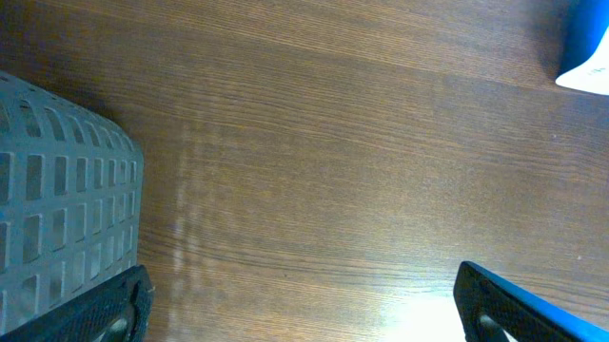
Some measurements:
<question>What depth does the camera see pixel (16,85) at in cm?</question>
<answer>18.6 cm from the camera.</answer>
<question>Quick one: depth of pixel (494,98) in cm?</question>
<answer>Maybe 38.5 cm.</answer>
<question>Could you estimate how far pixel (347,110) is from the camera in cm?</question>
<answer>Estimated at 37.6 cm.</answer>
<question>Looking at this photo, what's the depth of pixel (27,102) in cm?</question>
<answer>It's 18.3 cm away.</answer>
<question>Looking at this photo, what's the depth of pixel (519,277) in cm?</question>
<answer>About 38.9 cm.</answer>
